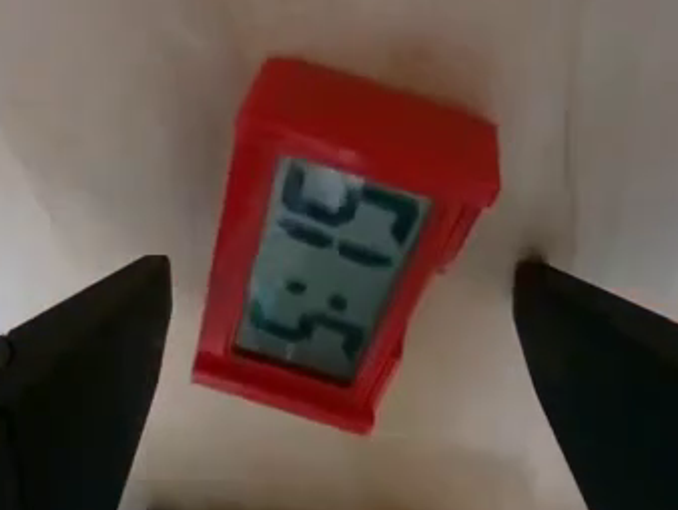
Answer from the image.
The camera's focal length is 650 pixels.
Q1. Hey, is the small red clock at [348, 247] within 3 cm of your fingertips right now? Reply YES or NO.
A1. YES.

